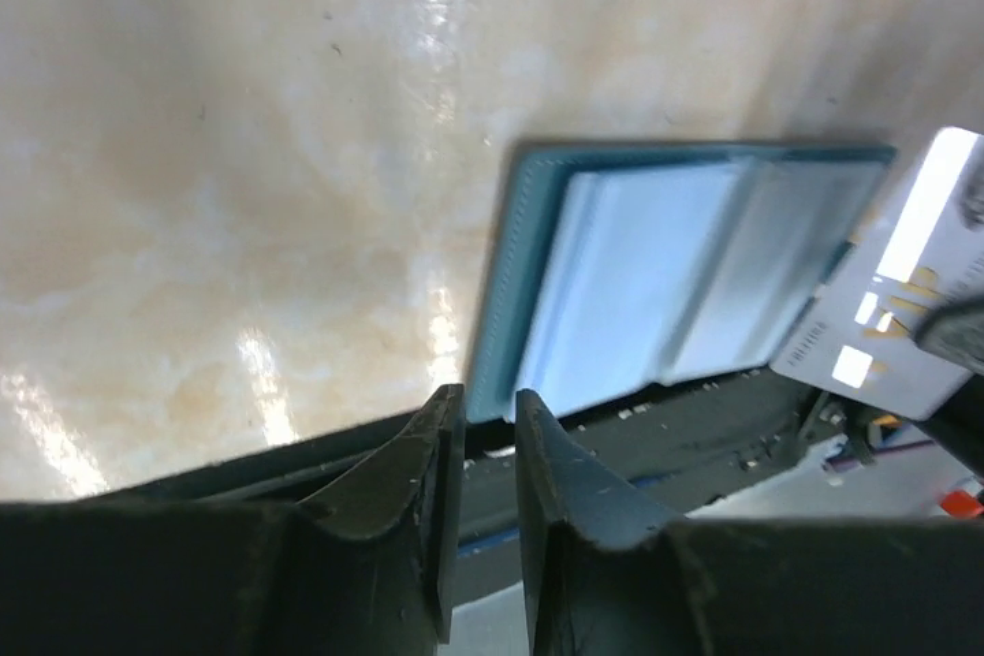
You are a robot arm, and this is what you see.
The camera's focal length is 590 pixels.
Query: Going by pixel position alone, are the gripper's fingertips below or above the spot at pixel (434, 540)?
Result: above
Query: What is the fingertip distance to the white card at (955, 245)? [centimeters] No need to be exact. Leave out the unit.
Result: 14
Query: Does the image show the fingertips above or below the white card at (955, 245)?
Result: below
